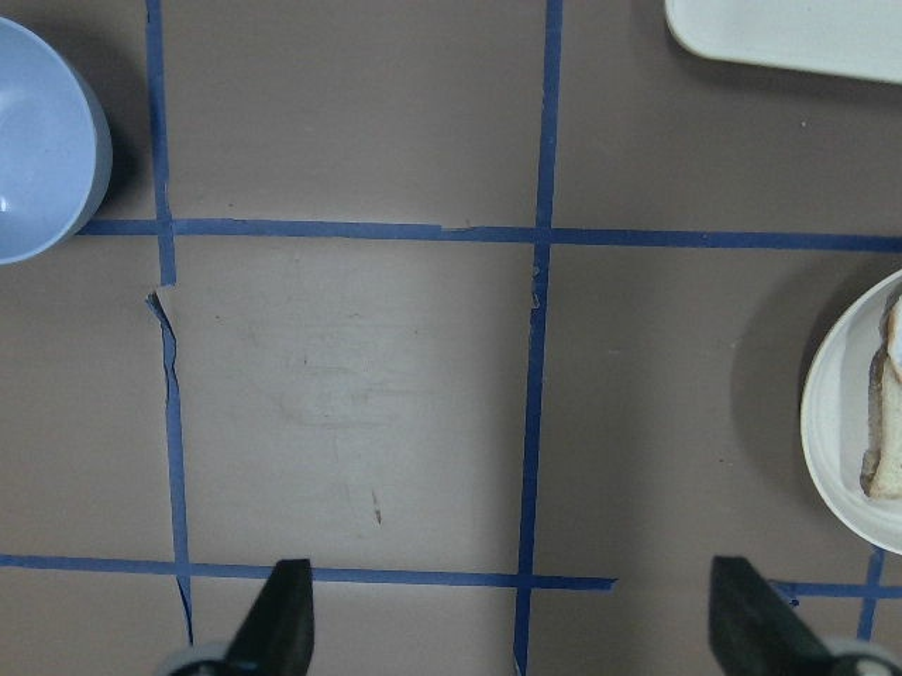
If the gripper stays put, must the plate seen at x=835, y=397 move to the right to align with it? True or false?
false
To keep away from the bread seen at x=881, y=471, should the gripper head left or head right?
left
